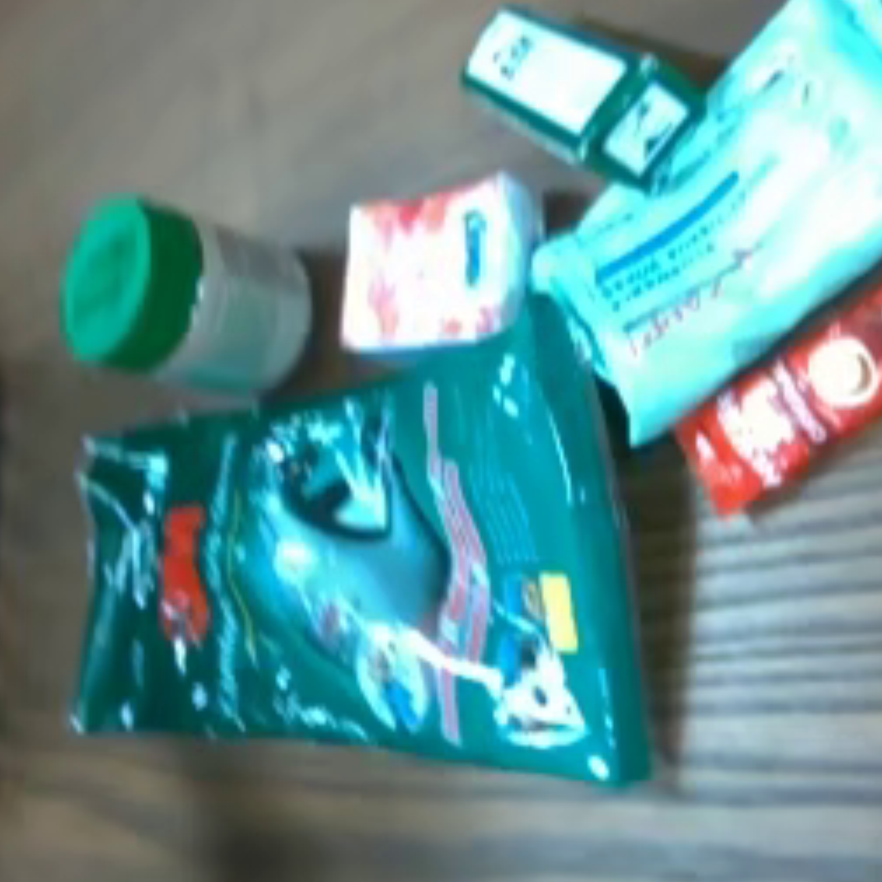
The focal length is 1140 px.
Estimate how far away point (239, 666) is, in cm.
44.3
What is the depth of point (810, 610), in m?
0.30
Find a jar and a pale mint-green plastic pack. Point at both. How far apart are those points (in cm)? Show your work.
Jar: pixel (187, 295), depth: about 42.3 cm
Pale mint-green plastic pack: pixel (824, 159), depth: about 28.5 cm
Offset in the image plane: about 18.1 cm
Depth offset = 42.3 - 28.5 = 13.8 cm
Straight-line distance = sqrt(offset in the image plane^2 + depth offset^2) = sqrt(18.1^2 + 13.8^2) = 22.8 cm
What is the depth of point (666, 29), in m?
0.36
